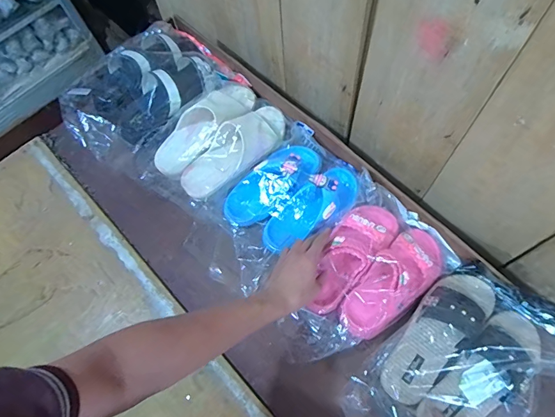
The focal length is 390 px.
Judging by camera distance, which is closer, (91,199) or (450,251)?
(450,251)

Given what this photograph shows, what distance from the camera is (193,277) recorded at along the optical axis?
0.69 metres

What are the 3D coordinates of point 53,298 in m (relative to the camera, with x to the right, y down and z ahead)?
(-0.409, 0.164, 0.707)

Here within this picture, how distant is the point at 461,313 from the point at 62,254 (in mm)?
714

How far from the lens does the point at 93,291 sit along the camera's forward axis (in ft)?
2.32

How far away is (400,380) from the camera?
0.60m

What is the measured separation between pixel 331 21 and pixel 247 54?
1.154 ft

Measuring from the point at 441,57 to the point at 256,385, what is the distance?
1.870ft

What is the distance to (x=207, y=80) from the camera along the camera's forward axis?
0.82 meters

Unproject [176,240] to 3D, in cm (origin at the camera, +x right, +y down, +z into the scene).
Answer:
(-19.0, 6.1, 73.1)

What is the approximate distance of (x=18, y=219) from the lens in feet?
2.53

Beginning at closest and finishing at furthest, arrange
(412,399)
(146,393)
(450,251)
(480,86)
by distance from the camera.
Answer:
(146,393), (480,86), (412,399), (450,251)

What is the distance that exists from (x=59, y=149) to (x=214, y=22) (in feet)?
1.61

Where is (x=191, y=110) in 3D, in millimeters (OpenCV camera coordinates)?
(-174, -197, 782)

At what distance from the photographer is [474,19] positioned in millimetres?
468

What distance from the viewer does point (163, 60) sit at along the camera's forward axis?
2.678 ft

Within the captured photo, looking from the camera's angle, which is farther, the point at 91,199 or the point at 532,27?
the point at 91,199

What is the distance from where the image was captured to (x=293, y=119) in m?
0.79

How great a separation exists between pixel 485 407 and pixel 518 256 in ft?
0.91

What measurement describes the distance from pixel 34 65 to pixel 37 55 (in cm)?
4.3

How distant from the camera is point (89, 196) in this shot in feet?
2.62

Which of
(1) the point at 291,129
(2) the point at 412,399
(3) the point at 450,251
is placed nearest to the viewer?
(2) the point at 412,399

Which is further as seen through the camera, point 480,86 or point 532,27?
point 480,86
